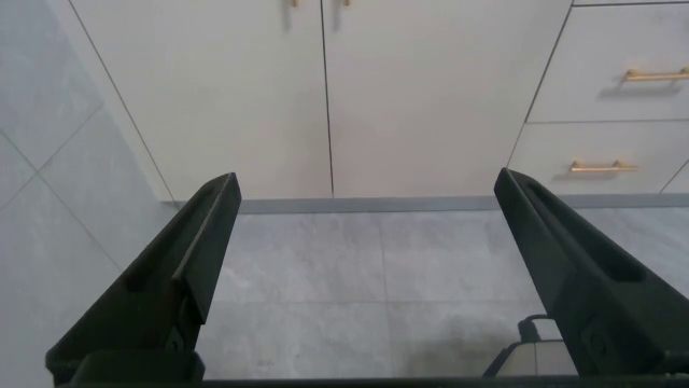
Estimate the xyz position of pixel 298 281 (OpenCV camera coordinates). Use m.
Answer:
(-0.110, 0.203, 0.844)

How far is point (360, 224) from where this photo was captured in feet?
3.161

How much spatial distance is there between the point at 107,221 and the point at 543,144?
3.101 feet

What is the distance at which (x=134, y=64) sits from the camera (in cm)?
61.7

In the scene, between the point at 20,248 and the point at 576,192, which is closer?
the point at 20,248

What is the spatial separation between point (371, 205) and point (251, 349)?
480 millimetres

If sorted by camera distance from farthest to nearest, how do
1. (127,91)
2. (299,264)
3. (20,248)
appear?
1. (299,264)
2. (127,91)
3. (20,248)

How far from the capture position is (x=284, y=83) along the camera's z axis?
0.655 metres

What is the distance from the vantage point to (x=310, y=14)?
566mm

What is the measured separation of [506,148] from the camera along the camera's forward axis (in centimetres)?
77.5

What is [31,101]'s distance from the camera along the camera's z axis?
0.512m

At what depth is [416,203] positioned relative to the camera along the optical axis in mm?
967

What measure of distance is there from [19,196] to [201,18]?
387 mm

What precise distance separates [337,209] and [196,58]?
52.9 centimetres

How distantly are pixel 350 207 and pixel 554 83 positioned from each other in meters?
0.564

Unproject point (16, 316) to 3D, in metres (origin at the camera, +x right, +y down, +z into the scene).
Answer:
(-0.472, 0.169, 0.486)

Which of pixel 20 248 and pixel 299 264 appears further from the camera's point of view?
pixel 299 264

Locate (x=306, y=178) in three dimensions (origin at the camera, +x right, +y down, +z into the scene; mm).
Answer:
(-90, -50, 834)

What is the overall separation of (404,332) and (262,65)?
620mm

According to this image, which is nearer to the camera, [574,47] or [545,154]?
[574,47]

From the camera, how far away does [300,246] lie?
0.918 meters

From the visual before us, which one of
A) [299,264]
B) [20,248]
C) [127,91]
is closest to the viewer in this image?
[20,248]

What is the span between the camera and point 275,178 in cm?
83.1
